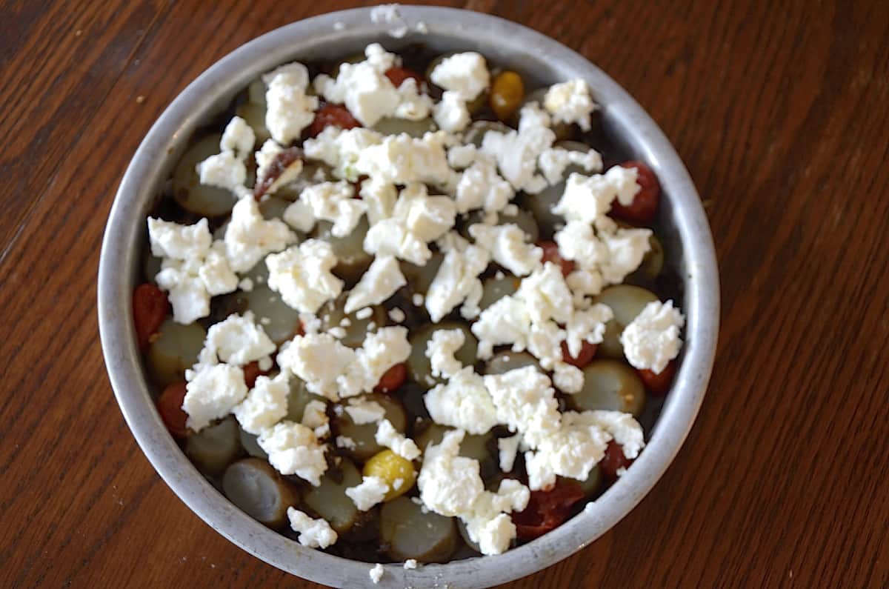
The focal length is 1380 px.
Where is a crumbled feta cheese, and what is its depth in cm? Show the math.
Pixel: (457, 278)
Edge pixels: (436, 322), (467, 243)
Span in the image = √((467 - 436)² + (322 - 243)²) = 85 px
Actual span ≈ 3.1 cm
Depth = focal length · actual span / span in the image = 1380 · 3.1 / 85 = 50.3 cm
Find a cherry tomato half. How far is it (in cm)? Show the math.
Pixel: (547, 509)
Edge pixels: (516, 533), (579, 483)
Span in the image = √((579 - 516)² + (533 - 483)²) = 80 px
Actual span ≈ 2.9 cm
Depth = focal length · actual span / span in the image = 1380 · 2.9 / 80 = 50.0 cm
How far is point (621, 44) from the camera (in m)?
0.56
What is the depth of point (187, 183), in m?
0.51
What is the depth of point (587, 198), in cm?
50.5
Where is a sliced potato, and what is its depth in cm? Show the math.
Pixel: (192, 184)
Edge pixels: (195, 142), (205, 215)
Span in the image = √((205 - 195)² + (215 - 142)²) = 74 px
Actual span ≈ 2.7 cm
Depth = focal length · actual span / span in the image = 1380 · 2.7 / 74 = 50.4 cm
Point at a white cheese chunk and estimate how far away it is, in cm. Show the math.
Pixel: (305, 275)
Edge pixels: (266, 261), (341, 287)
Span in the image = √((341 - 266)² + (287 - 261)²) = 79 px
Actual span ≈ 2.9 cm
Depth = focal length · actual span / span in the image = 1380 · 2.9 / 79 = 50.7 cm
